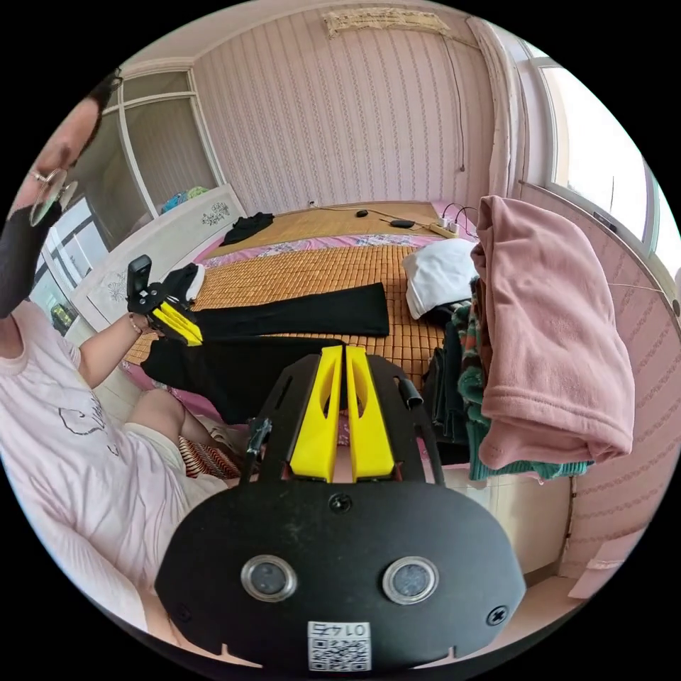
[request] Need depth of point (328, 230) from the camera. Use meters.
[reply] 1.012 metres
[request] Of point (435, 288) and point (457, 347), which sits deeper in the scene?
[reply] point (435, 288)
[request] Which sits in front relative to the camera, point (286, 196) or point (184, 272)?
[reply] point (184, 272)
